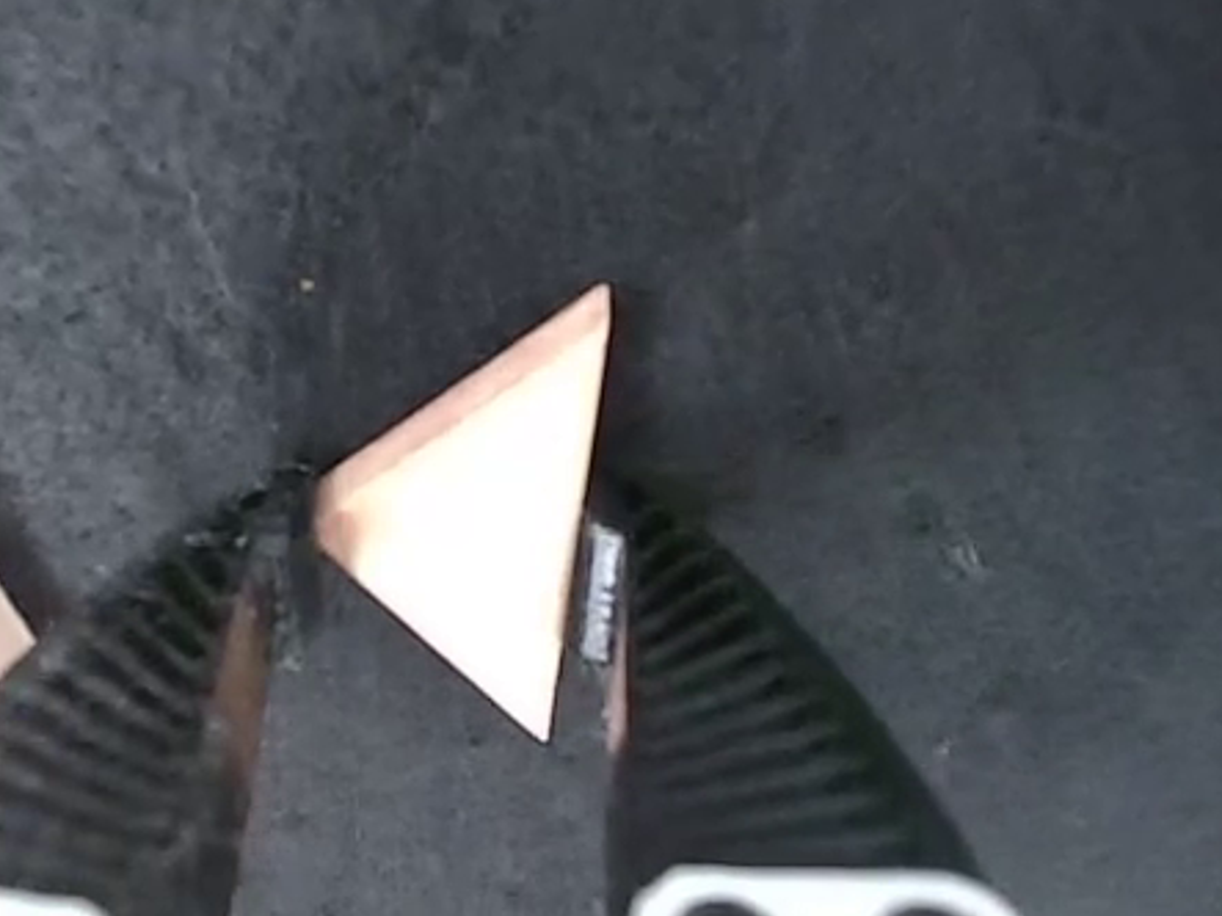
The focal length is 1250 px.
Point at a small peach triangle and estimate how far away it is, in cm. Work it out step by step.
Pixel: (475, 475)
Edge pixels: (327, 476), (584, 514)
Size in the image = √((584 - 327)² + (514 - 476)²) = 260 px
Real size ≈ 2.4 cm
Depth = focal length · real size / size in the image = 1250 · 2.4 / 260 = 11.5 cm
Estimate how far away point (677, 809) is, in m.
0.087
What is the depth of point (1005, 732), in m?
0.139
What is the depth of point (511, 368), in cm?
10.8
